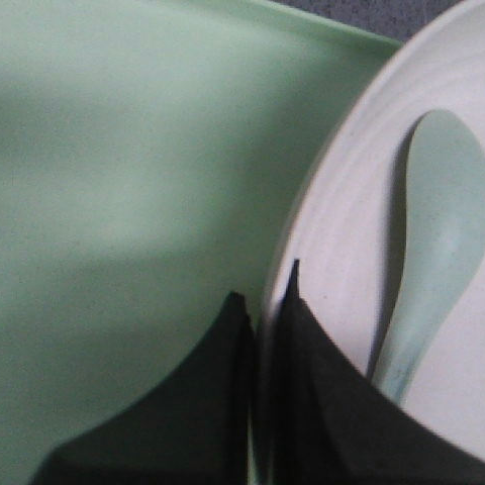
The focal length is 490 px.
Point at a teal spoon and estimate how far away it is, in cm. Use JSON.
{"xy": [450, 196], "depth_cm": 18.0}
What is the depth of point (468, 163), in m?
0.182
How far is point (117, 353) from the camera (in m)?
0.151
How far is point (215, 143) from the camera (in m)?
0.183
